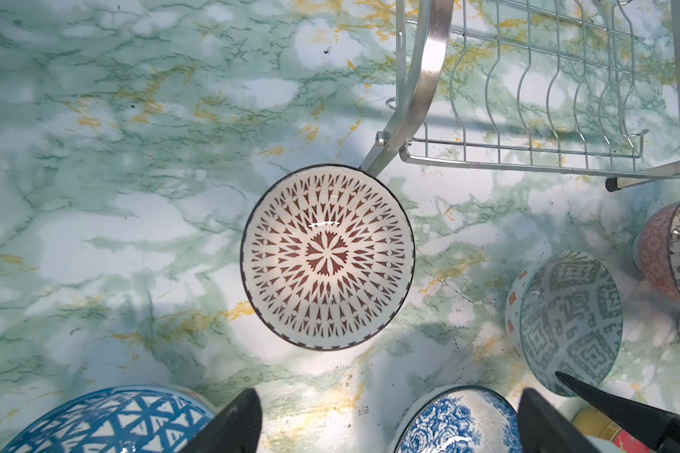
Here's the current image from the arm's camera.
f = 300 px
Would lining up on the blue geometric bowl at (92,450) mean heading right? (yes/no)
no
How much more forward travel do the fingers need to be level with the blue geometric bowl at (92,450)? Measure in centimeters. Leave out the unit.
5
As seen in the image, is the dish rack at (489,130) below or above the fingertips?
above
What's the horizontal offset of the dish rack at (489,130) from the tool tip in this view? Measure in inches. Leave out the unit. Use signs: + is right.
+4
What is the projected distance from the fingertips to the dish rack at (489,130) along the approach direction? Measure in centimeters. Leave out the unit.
27
